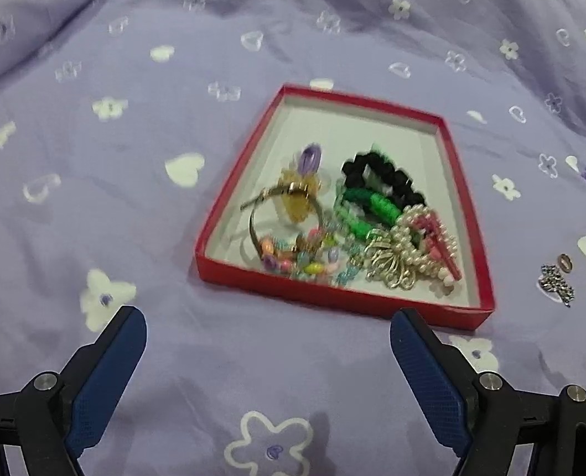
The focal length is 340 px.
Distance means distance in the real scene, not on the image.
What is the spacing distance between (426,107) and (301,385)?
422mm

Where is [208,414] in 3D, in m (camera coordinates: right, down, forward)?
(-0.042, 0.093, 0.158)

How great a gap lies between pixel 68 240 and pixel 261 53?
0.392 m

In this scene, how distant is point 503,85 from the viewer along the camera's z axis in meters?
0.517

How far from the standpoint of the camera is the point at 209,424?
6.05 inches

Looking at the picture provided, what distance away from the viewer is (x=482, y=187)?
356mm

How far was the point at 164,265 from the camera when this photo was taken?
8.90 inches

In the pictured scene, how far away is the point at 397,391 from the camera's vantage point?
176 mm

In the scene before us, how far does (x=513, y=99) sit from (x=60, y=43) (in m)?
0.832

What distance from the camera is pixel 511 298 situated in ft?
0.819

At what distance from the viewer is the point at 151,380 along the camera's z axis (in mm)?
171

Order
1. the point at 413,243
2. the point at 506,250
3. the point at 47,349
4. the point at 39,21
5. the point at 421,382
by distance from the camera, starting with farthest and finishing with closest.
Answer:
the point at 39,21
the point at 506,250
the point at 413,243
the point at 47,349
the point at 421,382

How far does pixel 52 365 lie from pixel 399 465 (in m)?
0.214

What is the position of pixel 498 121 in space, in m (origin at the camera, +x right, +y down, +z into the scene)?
(0.339, -0.183, 0.462)

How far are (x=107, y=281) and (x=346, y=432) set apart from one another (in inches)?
6.89

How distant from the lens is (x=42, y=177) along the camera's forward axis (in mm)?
253

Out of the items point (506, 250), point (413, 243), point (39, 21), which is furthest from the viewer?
point (39, 21)

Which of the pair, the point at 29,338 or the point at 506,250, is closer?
the point at 29,338

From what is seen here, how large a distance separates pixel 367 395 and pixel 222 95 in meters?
0.360

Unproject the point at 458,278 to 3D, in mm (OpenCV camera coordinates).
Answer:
(126, 32, 238)

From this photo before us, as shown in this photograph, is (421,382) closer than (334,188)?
Yes

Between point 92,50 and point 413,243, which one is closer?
point 413,243

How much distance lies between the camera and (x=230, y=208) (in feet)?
0.905
